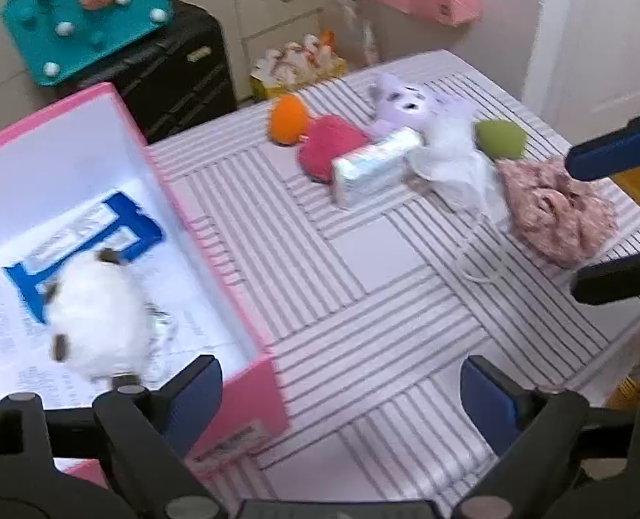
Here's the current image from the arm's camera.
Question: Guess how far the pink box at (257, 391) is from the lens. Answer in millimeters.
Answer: 232 mm

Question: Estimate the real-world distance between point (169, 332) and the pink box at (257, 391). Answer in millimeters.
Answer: 137 mm

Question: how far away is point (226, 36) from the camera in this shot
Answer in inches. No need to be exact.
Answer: 47 in

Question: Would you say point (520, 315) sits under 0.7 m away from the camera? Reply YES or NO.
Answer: YES

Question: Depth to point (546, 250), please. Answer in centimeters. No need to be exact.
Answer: 36 cm

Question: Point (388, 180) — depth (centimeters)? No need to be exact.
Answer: 42 cm

